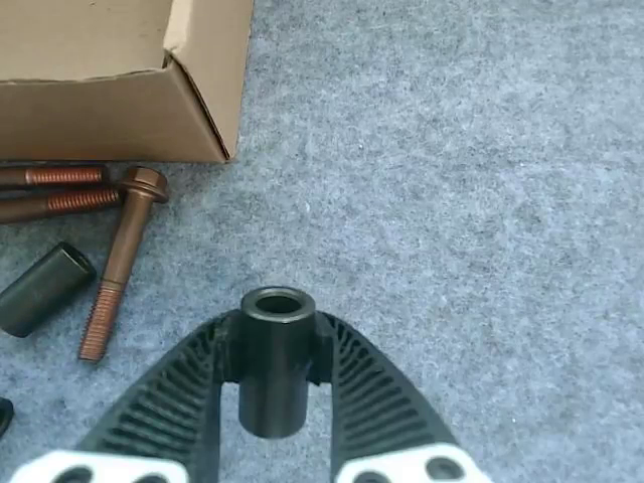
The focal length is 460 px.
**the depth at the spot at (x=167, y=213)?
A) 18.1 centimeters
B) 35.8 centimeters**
A) 18.1 centimeters

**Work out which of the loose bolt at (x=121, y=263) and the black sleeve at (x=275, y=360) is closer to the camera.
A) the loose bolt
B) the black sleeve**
B) the black sleeve

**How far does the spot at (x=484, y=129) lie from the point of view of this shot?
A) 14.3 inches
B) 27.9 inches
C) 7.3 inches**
C) 7.3 inches

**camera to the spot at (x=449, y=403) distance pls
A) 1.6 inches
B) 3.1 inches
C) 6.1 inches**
C) 6.1 inches

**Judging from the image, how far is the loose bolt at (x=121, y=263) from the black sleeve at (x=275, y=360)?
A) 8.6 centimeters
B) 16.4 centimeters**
A) 8.6 centimeters

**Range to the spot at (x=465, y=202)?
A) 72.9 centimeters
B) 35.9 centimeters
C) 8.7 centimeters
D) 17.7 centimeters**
D) 17.7 centimeters

